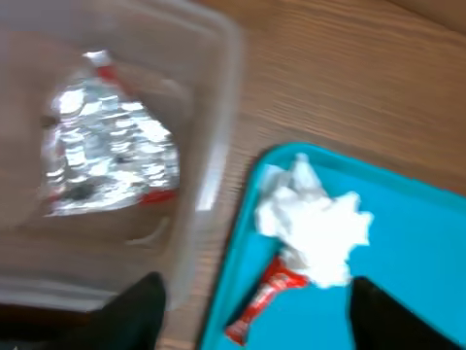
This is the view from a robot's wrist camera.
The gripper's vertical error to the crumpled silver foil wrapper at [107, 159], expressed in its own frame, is 2.4 centimeters down.
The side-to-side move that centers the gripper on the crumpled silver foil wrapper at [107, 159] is 11.7 centimeters to the left.
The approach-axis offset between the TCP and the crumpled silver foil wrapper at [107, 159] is 15.4 centimeters.
